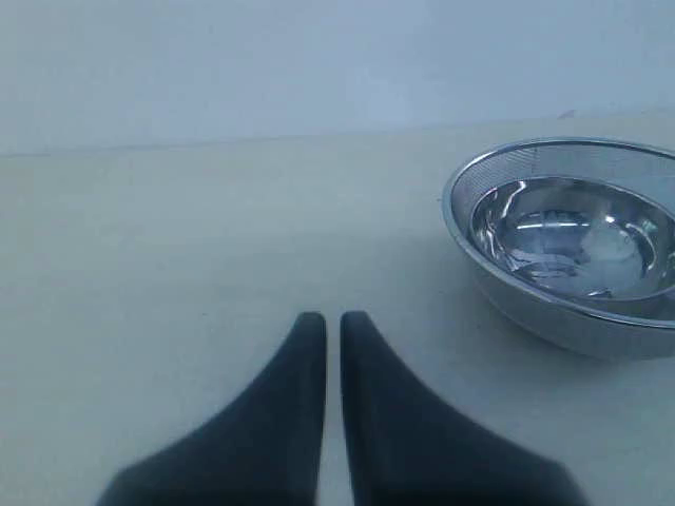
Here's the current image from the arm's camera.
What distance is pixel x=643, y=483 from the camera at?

27.5 centimeters

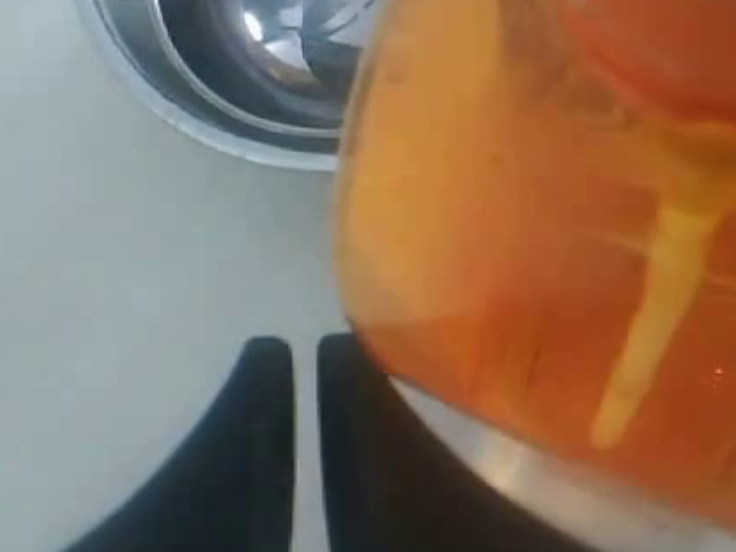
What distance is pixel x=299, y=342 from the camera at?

30.5 centimeters

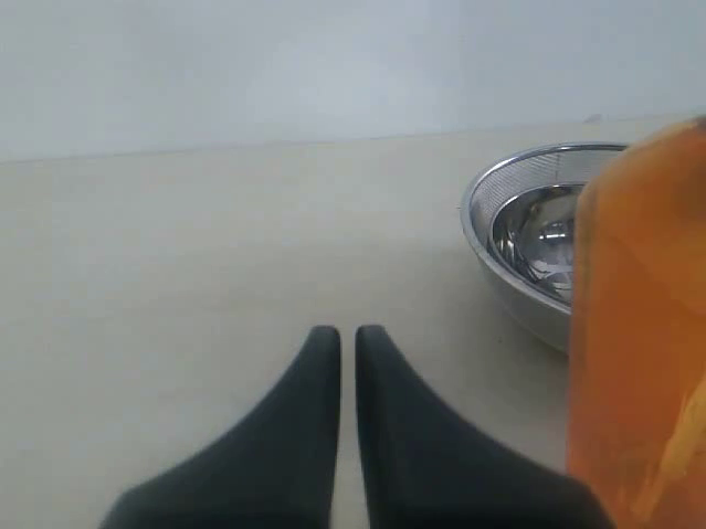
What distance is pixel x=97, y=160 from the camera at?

66.5 centimeters

